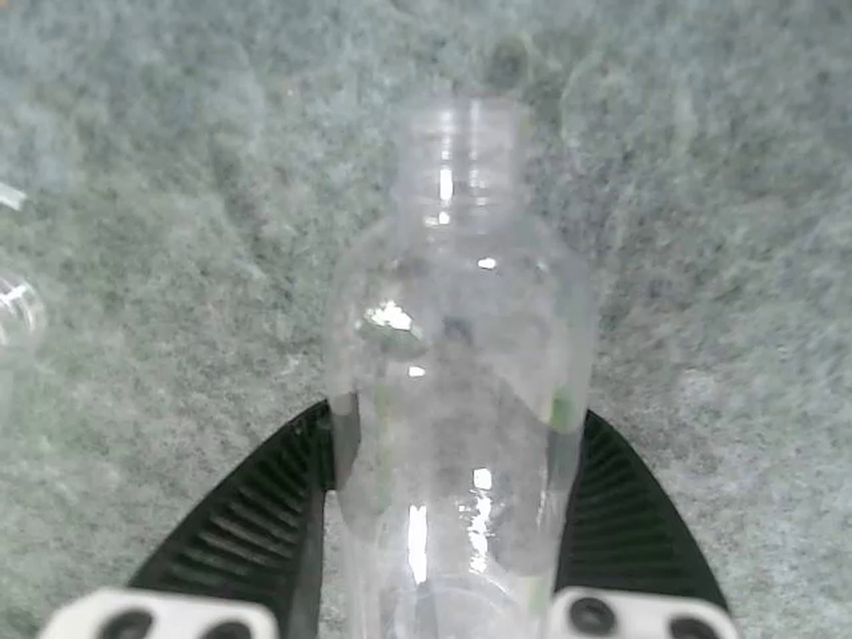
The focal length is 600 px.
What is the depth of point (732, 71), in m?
0.102
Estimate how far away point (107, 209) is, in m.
0.115
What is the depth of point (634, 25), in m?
0.099
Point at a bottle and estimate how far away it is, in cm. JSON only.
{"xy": [459, 345], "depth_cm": 11.5}
